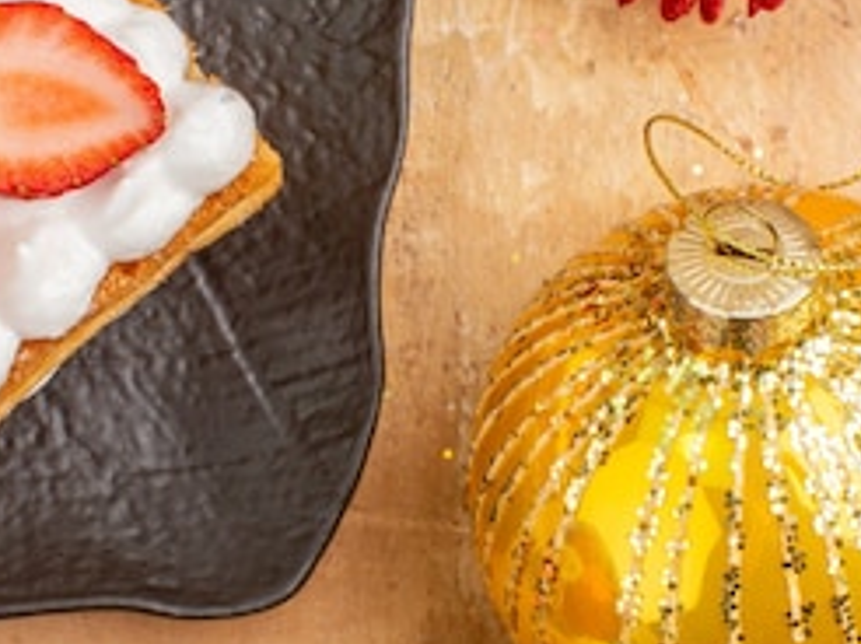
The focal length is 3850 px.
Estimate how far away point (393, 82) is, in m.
0.558
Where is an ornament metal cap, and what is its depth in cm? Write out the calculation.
Position in the image: (743, 274)
Edge pixels: (733, 197), (754, 351)
Apparent size = sqrt((754 - 733)**2 + (351 - 197)**2) = 155 px
Physical size ~ 2.0 cm
Depth = focal length * physical size / apparent size = 3850 * 2.0 / 155 = 49.7 cm
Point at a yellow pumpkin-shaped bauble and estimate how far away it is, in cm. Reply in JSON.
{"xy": [771, 484], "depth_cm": 49.6}
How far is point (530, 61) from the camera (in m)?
0.569
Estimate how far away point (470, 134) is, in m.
0.569
